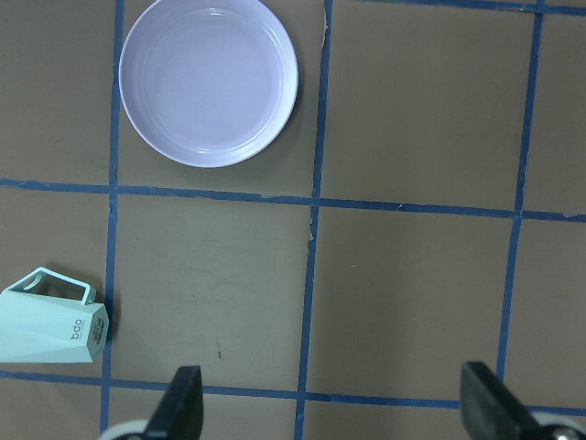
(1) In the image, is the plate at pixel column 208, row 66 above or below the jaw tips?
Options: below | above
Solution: above
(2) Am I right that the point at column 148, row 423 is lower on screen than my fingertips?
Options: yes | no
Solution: yes
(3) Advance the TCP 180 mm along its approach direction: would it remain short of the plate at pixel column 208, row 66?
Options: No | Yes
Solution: Yes
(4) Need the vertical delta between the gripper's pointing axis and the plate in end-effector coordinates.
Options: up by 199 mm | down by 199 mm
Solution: up by 199 mm
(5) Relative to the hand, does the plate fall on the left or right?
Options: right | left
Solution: left
